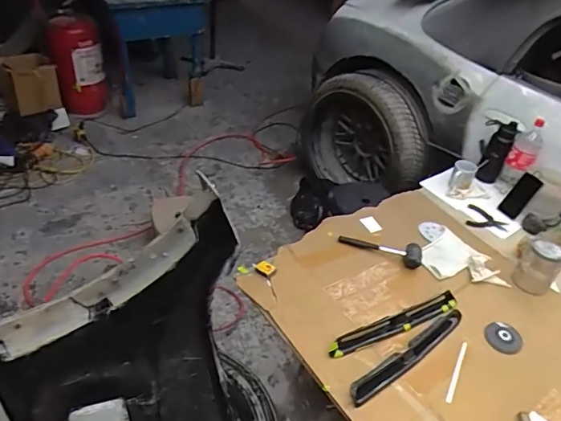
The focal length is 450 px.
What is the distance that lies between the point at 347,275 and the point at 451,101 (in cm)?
106.7

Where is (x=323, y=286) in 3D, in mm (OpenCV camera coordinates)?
(119, 212, 1249)

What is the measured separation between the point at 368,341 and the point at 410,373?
0.394 feet

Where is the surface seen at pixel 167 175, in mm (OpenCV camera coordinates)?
(-621, -192, 2450)

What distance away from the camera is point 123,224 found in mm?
2118

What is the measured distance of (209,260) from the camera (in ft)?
3.211

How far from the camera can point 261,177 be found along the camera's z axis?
8.310 feet

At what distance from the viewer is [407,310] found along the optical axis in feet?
3.946

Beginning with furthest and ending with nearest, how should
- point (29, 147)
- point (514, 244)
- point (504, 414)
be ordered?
point (29, 147), point (514, 244), point (504, 414)

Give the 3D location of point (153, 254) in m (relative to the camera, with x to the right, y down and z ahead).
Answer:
(-0.253, 0.087, 0.890)

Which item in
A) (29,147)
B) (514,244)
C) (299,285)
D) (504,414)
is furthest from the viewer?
(29,147)

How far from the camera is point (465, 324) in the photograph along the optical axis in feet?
3.859

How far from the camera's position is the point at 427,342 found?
1128mm

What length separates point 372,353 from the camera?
1.089m

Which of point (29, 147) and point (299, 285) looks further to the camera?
point (29, 147)

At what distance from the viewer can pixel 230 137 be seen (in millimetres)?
2835

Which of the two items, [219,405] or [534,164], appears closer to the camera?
[219,405]

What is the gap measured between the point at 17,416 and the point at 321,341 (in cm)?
66.4

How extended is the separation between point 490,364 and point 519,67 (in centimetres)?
128.1

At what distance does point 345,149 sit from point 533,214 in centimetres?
104.8

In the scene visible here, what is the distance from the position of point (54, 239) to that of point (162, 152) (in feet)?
2.815

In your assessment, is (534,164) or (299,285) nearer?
(299,285)

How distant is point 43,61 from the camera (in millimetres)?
2350
